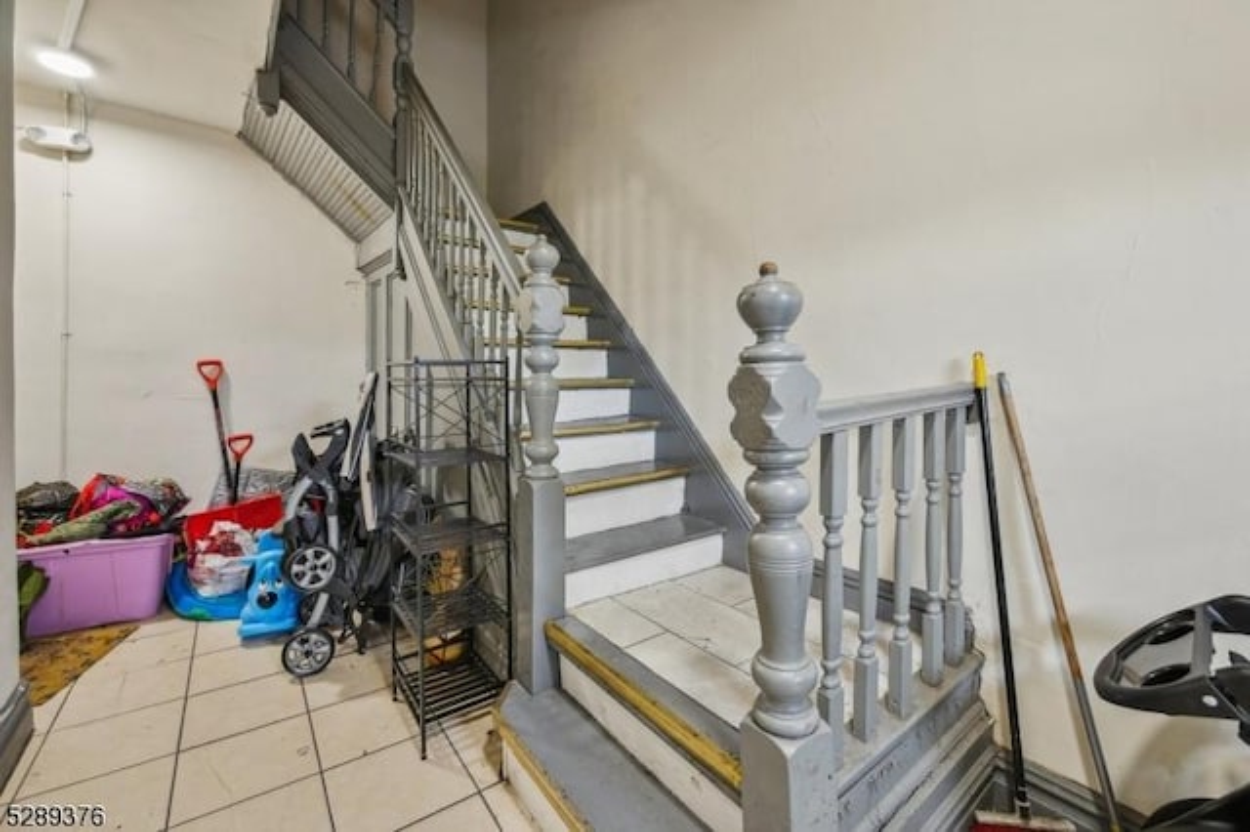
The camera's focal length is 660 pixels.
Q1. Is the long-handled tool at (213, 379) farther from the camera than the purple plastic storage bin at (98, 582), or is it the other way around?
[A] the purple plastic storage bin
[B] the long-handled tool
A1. [B]

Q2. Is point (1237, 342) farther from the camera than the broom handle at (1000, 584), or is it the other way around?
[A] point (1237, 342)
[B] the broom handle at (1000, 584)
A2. [B]

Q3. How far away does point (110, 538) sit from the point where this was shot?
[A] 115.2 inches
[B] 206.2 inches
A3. [A]

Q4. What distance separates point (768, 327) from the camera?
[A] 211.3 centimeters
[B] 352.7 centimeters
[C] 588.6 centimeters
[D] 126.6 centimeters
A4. [D]

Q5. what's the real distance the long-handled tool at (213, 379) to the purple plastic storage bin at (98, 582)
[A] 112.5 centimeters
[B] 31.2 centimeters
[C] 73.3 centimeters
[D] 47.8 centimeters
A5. [A]

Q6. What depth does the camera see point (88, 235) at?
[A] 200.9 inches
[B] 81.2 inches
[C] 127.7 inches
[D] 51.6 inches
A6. [C]

